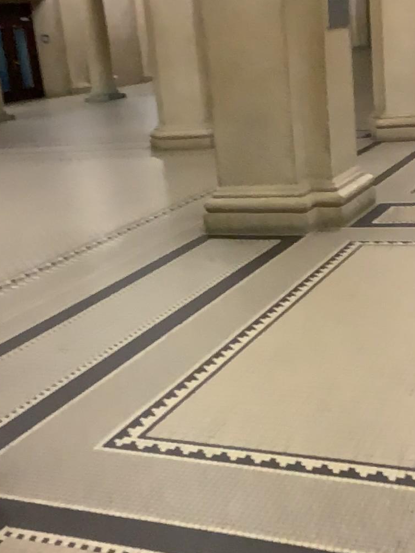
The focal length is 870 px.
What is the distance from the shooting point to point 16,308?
14.3 ft

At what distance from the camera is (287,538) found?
6.99 feet

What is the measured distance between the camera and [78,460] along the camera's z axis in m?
2.68

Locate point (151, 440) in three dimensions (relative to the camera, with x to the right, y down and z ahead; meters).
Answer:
(-0.18, 0.52, 2.76)

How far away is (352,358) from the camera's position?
324 centimetres

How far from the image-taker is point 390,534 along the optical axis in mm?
2091

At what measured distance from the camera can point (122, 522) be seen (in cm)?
230

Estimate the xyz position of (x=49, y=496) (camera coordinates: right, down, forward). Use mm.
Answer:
(-451, 629, 2471)

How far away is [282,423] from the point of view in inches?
109

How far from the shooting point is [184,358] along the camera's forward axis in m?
3.45

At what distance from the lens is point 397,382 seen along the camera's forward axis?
297 cm
